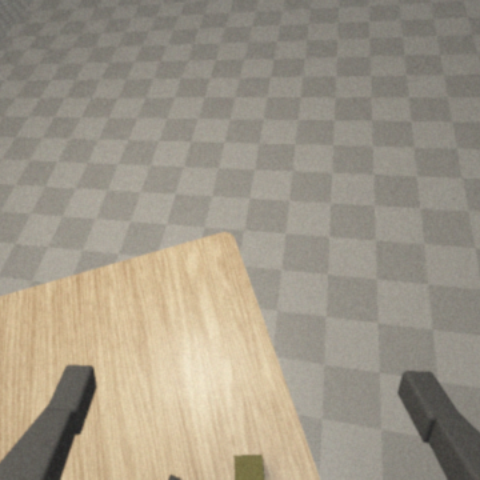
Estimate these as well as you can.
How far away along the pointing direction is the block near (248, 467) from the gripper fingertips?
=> 13.2 cm
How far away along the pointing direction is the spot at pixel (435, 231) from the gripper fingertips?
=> 34.5 cm
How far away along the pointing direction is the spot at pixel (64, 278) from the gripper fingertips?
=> 34.6 cm
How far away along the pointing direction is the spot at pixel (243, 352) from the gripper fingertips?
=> 24.0 cm
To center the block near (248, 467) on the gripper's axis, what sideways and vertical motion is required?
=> right 2.3 cm, down 23.1 cm
